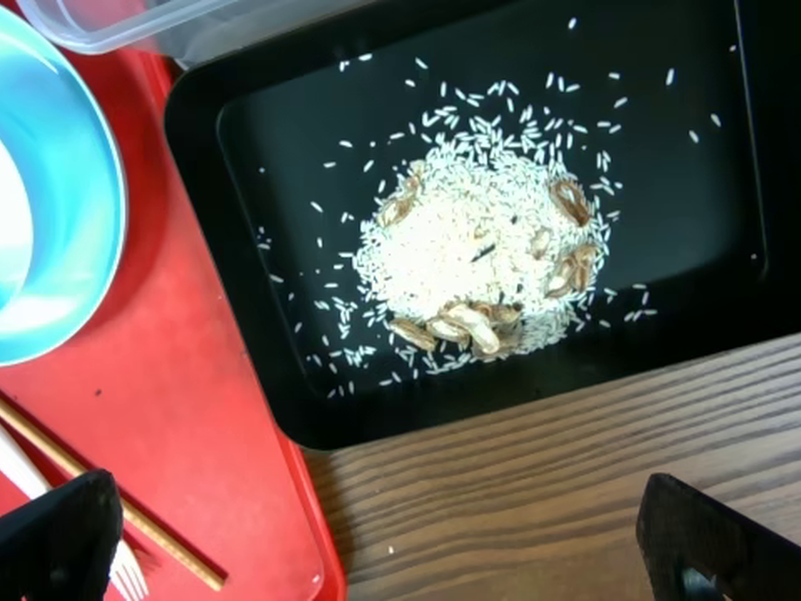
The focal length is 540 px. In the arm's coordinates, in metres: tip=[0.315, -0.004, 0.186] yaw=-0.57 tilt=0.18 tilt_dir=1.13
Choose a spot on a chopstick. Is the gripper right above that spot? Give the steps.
Chopstick: pixel (59, 456)
Where the gripper would land: (389, 276)
Gap right in the picture ≈ -0.193 m
Gap up in the picture ≈ -0.111 m
Picture right, in the arm's axes = (cos(yaw), sin(yaw)) = (cos(-0.57), sin(-0.57)) = (0.842, -0.540)
Picture up, in the arm's axes = (-sin(yaw), cos(yaw)) = (0.540, 0.842)
Move = gap right × picture right + gap up × picture up = -0.193 × (0.842, -0.540) + (-0.111) × (0.540, 0.842) = (-0.222, 0.011) m
Target = tip + move = (0.315, -0.004) + (-0.222, 0.011) = (0.093, 0.007) m
Distance to move = √((-0.222)² + 0.011²) = 0.222 m
Lined up (within 0.02 m)? 0.222 ≥ 0.02, so no
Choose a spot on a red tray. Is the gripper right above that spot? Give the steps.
Red tray: pixel (144, 394)
Where the gripper would land: (389, 276)
Gap right in the picture ≈ -0.139 m
Gap up in the picture ≈ -0.072 m
Picture right, in the arm's axes = (cos(yaw), sin(yaw)) = (cos(-0.57), sin(-0.57)) = (0.842, -0.540)
Picture up, in the arm's axes = (-sin(yaw), cos(yaw)) = (0.540, 0.842)
Move = gap right × picture right + gap up × picture up = -0.139 × (0.842, -0.540) + (-0.072) × (0.540, 0.842) = (-0.156, 0.014) m
Target = tip + move = (0.315, -0.004) + (-0.156, 0.014) = (0.159, 0.010) m
Distance to move = √((-0.156)² + 0.014²) = 0.157 m
Lined up (within 0.02 m)? 0.157 ≥ 0.02, so no
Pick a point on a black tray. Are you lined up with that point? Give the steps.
Black tray: pixel (730, 239)
Where the gripper would land: (389, 276)
Gap right in the picture ≈ 0.171 m
Gap up in the picture ≈ 0.021 m
Picture right, in the arm's axes = (cos(yaw), sin(yaw)) = (cos(-0.57), sin(-0.57)) = (0.842, -0.540)
Picture up, in the arm's axes = (-sin(yaw), cos(yaw)) = (0.540, 0.842)
Move = gap right × picture right + gap up × picture up = 0.171 × (0.842, -0.540) + 0.021 × (0.540, 0.842) = (0.155, -0.075) m
Target = tip + move = (0.315, -0.004) + (0.155, -0.075) = (0.470, -0.079) m
Distance to move = √(0.155² + (-0.075)²) = 0.172 m
Lined up (within 0.02 m)? 0.172 ≥ 0.02, so no
